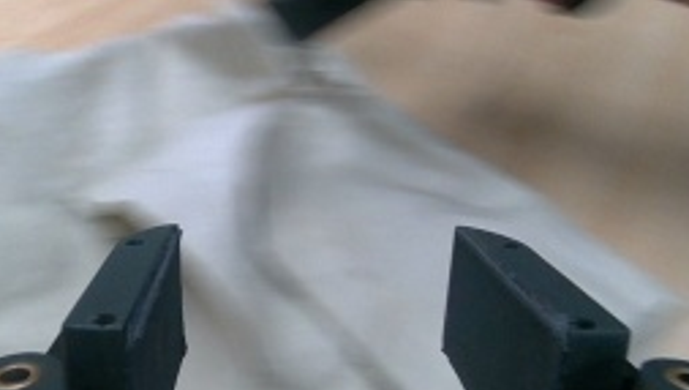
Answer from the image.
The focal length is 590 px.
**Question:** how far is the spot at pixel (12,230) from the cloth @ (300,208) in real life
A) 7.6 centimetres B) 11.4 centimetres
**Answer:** B

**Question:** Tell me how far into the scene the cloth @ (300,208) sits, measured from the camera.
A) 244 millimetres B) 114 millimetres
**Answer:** A

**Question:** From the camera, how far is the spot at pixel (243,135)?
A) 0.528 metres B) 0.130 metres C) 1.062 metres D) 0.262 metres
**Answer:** D

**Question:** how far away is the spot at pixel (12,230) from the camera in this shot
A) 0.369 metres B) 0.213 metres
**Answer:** B

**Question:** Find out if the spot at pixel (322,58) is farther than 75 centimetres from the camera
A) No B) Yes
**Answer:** A

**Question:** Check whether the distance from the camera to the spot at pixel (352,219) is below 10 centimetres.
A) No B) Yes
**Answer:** A

